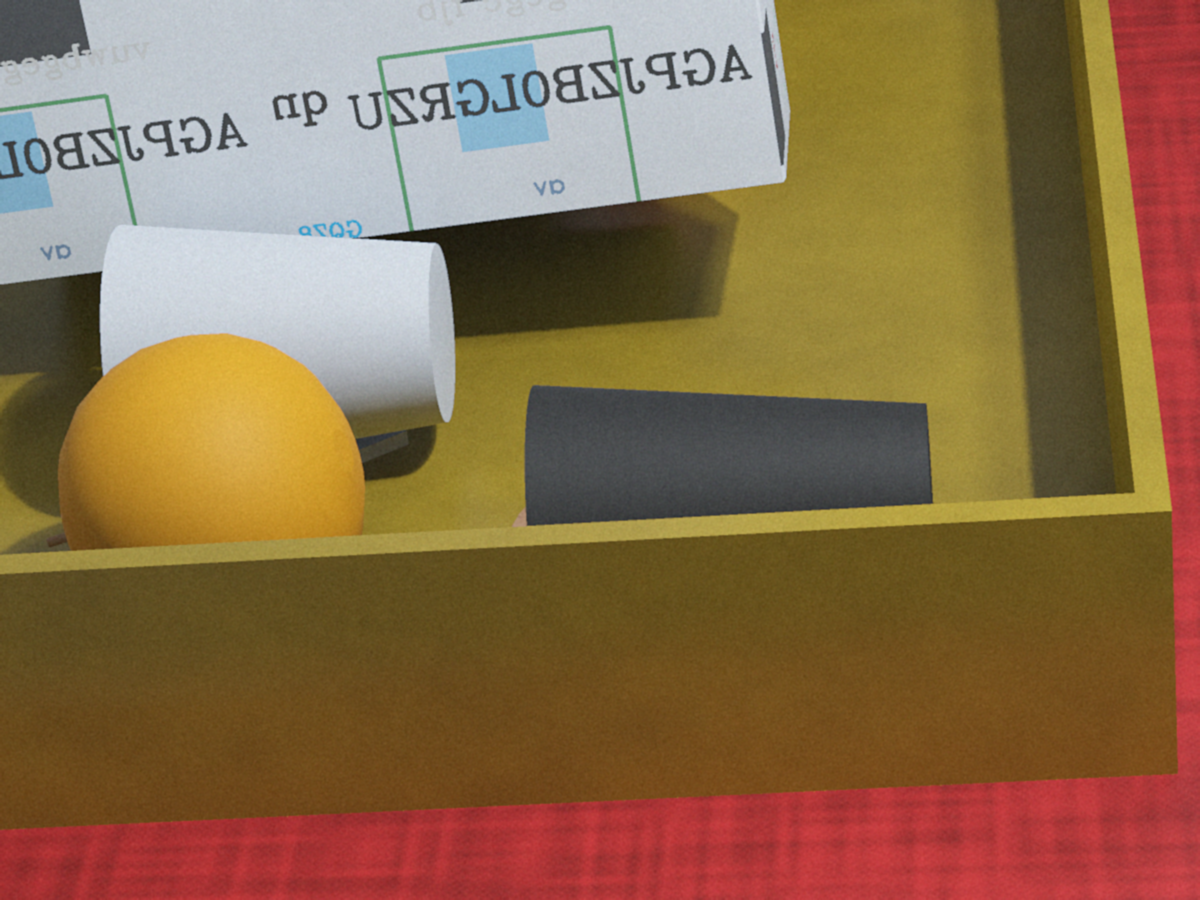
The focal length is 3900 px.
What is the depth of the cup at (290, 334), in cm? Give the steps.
True size ~ 9.5 cm
Edge pixels: (101, 323), (453, 344)
Apparent size = sqrt((453 - 101)**2 + (344 - 323)**2) = 353 px
Depth = focal length * true size / apparent size = 3900 * 9.5 / 353 = 105.0 cm
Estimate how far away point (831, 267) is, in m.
1.105
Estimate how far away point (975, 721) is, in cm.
90.3
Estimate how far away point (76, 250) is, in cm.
106.0
